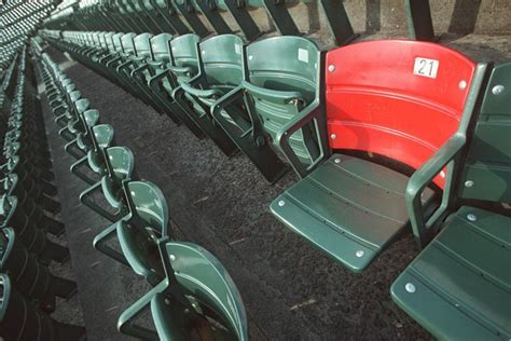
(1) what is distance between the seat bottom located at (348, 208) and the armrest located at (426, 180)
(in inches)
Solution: 12.8 inches.
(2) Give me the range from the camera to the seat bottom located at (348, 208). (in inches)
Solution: 52.0 inches.
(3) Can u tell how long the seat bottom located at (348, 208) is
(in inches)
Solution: 18.4 inches.
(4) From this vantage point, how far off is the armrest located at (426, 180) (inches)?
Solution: 40.6 inches.
